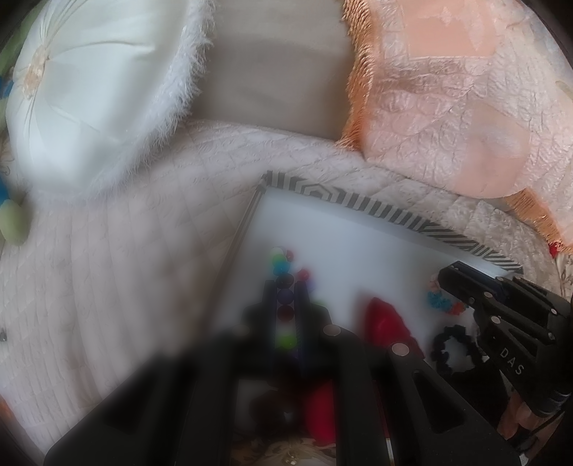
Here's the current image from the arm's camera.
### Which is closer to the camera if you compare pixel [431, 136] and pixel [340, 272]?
Pixel [340, 272]

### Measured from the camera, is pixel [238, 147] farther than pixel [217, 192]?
Yes

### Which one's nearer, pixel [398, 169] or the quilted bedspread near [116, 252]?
The quilted bedspread near [116, 252]

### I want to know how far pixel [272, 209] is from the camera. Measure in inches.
Approximately 7.7 inches

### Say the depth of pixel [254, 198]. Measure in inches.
Approximately 6.4 inches

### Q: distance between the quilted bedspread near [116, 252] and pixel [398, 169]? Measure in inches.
Approximately 13.0 inches

